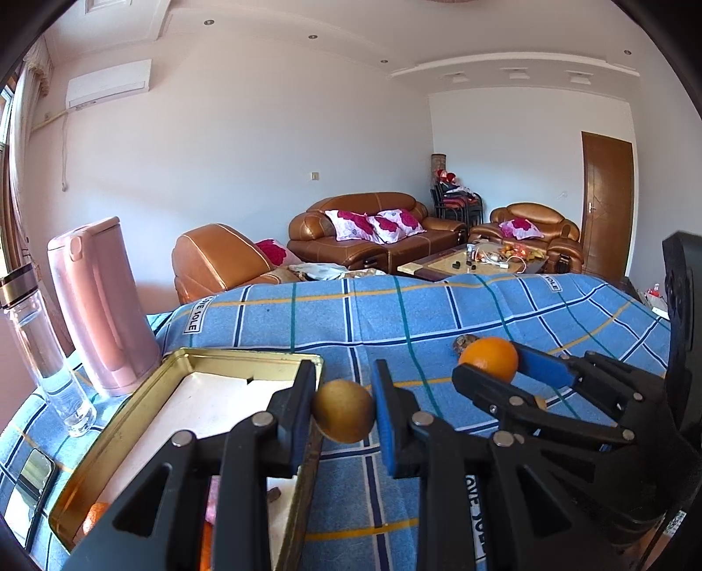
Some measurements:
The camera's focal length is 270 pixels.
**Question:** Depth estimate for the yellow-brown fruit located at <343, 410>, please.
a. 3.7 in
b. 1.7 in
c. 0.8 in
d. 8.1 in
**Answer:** a.

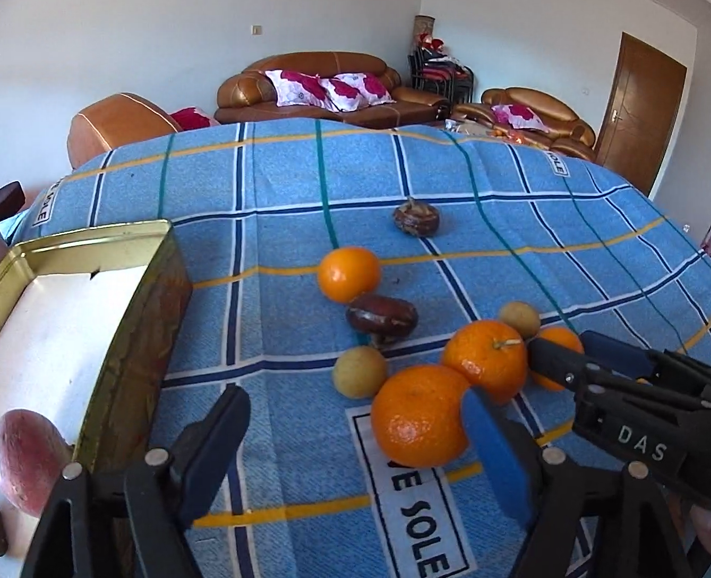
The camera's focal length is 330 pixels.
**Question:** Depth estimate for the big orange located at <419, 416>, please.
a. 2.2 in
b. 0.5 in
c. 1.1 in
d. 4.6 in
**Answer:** d.

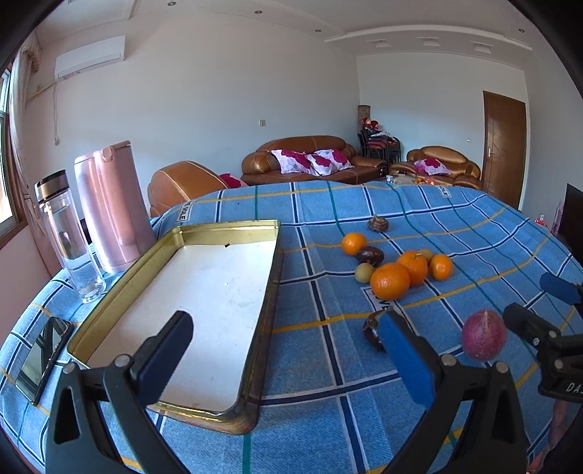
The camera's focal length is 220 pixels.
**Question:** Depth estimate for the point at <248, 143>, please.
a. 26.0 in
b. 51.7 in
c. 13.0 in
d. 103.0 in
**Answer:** d.

